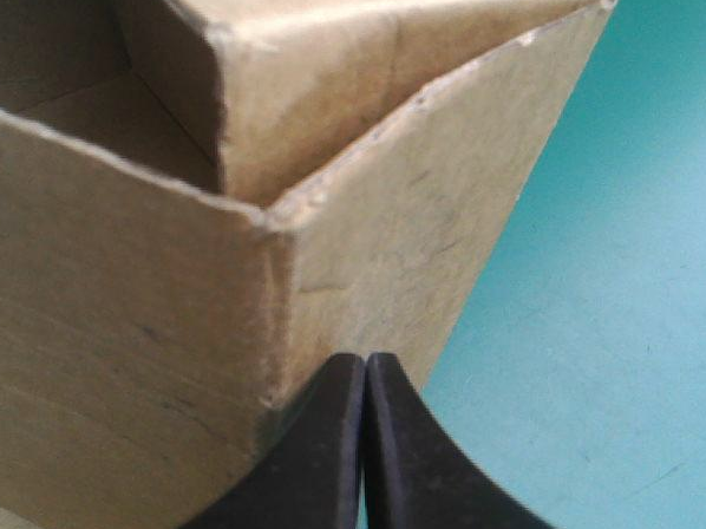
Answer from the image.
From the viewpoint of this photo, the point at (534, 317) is 28 cm away.
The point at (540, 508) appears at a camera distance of 24 cm.
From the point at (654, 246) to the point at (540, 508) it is 15 cm.
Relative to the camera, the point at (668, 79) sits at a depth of 38 cm.
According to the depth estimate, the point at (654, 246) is 31 cm from the camera.
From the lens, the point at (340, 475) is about 8 cm away.
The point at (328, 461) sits 8 cm from the camera.
